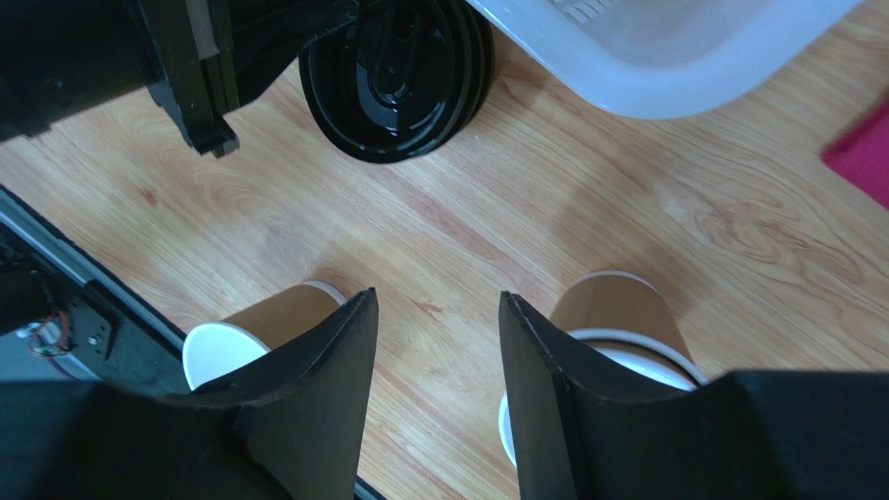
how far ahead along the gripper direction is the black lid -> 138 mm
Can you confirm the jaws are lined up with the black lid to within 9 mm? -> no
